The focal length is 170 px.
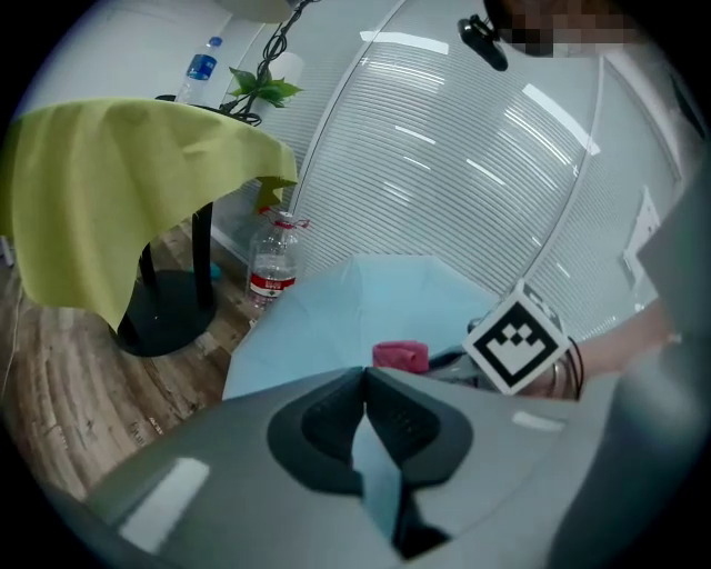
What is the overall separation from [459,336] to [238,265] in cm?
123.2

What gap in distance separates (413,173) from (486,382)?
71.7 cm

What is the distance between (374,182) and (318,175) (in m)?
0.280

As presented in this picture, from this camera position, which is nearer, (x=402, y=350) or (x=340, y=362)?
(x=402, y=350)

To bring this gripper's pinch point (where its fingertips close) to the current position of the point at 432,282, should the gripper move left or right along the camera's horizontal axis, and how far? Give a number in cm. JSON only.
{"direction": "right", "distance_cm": 18.2}

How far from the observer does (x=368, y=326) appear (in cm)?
33.0

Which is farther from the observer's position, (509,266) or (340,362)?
(509,266)

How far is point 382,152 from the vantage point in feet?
1.927

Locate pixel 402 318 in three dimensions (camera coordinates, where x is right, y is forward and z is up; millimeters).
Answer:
(93, 339, -72)

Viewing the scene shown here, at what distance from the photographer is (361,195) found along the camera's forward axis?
679 millimetres

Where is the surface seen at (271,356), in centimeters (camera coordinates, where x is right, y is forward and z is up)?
(-19.4, 33.4, -16.2)

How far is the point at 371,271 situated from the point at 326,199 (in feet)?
1.653

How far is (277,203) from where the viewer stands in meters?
0.638

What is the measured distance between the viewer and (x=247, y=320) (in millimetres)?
715

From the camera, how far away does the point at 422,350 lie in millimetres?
206

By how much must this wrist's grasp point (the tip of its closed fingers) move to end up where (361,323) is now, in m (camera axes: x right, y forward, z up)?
(-0.001, 0.225, -0.028)

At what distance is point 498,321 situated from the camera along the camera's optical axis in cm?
10.8

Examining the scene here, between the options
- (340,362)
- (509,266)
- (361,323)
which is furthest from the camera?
(509,266)

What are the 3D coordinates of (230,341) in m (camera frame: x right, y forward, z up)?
(-0.557, 0.606, -0.252)

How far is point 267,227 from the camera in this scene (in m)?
0.652

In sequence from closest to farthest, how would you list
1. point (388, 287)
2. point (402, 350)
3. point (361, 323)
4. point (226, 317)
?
1. point (402, 350)
2. point (361, 323)
3. point (388, 287)
4. point (226, 317)

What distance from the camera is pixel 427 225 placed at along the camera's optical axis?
64.2 centimetres

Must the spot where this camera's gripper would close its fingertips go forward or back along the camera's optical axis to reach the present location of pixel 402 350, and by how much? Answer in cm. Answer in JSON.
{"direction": "forward", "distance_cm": 9.8}

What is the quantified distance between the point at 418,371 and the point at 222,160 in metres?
0.410

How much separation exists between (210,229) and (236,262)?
1.663 feet

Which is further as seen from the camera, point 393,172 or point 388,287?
point 393,172

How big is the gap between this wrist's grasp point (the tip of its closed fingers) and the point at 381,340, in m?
0.207
